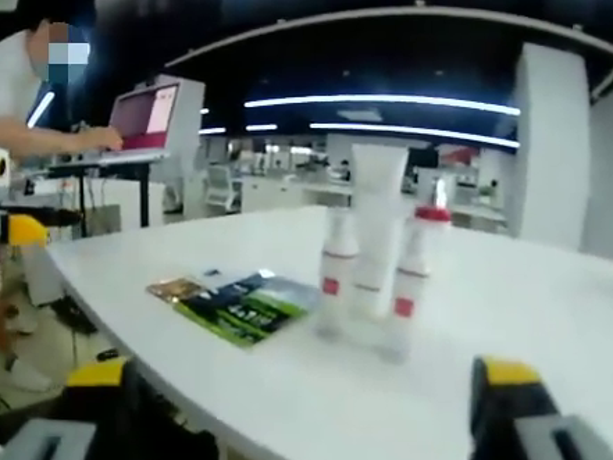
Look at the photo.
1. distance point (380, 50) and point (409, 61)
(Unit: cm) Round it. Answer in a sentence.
It's about 47 centimetres.
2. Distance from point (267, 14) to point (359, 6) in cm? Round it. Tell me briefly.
Straight line: 108 centimetres.
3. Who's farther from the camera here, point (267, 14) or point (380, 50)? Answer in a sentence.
Point (380, 50) is deeper.
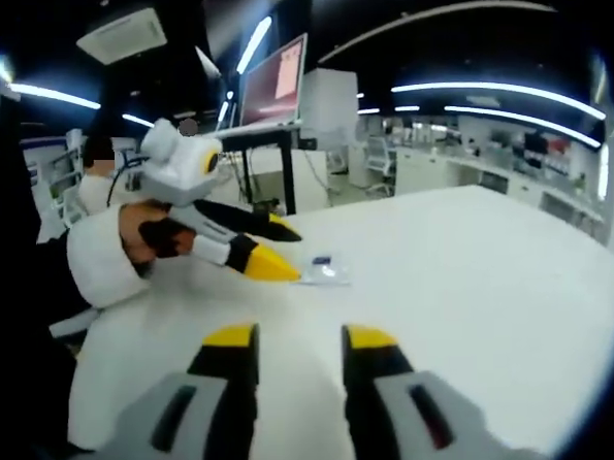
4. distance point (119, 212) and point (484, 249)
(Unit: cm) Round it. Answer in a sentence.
It's about 50 centimetres.
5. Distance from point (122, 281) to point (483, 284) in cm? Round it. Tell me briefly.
Straight line: 41 centimetres.
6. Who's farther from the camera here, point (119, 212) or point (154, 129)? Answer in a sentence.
Point (119, 212) is deeper.
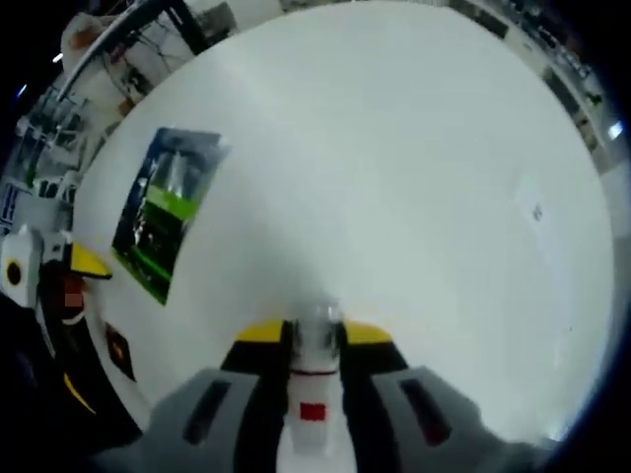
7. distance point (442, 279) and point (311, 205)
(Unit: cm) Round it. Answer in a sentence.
It's about 11 centimetres.
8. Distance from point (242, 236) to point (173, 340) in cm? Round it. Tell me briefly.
Straight line: 12 centimetres.
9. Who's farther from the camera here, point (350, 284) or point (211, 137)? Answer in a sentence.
Point (211, 137) is deeper.
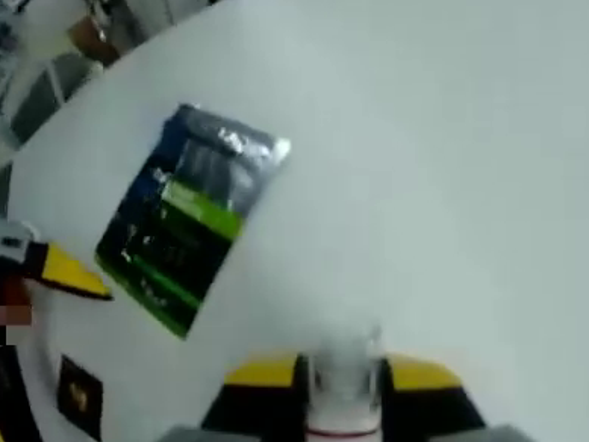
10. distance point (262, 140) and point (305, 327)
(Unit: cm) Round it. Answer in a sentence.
It's about 14 centimetres.
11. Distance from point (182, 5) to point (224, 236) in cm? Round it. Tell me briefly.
Straight line: 179 centimetres.
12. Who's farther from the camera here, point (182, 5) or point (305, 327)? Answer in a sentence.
Point (182, 5) is deeper.
